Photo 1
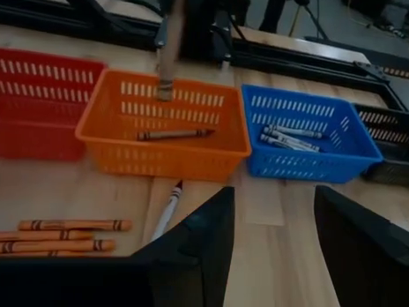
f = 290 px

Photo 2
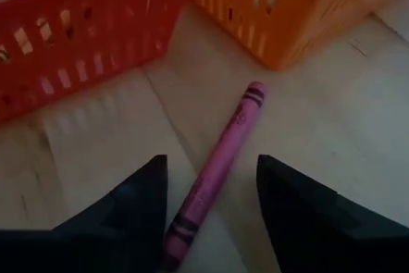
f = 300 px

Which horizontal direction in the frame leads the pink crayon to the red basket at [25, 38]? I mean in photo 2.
Left
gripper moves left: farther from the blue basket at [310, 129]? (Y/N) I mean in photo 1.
Y
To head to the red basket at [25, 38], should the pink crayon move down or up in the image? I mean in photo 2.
Up
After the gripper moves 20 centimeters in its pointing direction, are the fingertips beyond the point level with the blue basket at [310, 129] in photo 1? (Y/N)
N
